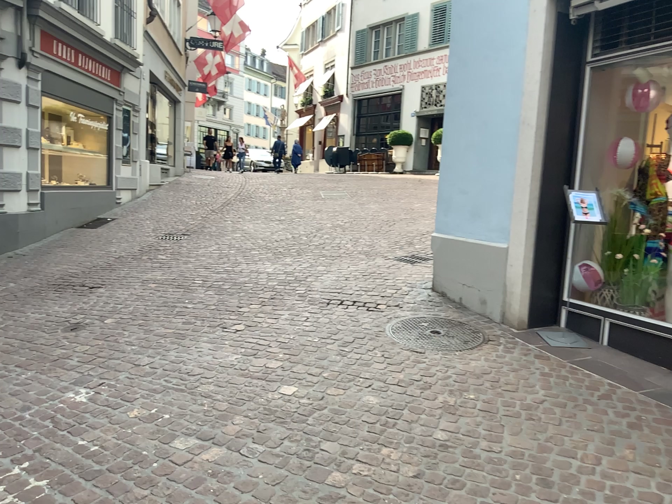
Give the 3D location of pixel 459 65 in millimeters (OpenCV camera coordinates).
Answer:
(1119, -1621, 4820)

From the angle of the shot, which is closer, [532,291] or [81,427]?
[81,427]

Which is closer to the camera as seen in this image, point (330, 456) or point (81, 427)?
point (330, 456)

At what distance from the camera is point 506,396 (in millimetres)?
3111

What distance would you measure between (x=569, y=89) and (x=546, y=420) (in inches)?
101

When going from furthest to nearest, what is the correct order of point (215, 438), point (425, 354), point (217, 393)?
point (425, 354) > point (217, 393) > point (215, 438)

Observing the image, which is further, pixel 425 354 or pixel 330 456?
pixel 425 354

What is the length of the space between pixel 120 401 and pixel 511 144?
338 centimetres

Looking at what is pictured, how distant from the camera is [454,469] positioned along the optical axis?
239cm

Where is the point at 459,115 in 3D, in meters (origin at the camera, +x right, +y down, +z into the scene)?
(1.12, -1.19, 4.83)

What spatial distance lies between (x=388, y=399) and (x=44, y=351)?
2.44 m

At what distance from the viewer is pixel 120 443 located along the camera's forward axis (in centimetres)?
262

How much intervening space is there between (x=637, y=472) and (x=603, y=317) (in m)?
1.85

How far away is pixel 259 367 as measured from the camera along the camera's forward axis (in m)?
3.48

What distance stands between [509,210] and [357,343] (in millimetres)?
1671

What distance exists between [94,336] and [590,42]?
4.27 metres

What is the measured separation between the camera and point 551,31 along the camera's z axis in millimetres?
4160

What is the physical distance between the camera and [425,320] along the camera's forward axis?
14.6 feet

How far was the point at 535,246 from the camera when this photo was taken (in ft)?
14.2

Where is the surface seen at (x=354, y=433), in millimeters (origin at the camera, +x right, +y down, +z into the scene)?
(115, 875, 2686)

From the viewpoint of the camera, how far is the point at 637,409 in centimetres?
298

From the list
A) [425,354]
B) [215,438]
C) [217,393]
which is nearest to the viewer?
[215,438]

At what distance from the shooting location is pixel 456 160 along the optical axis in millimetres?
4816
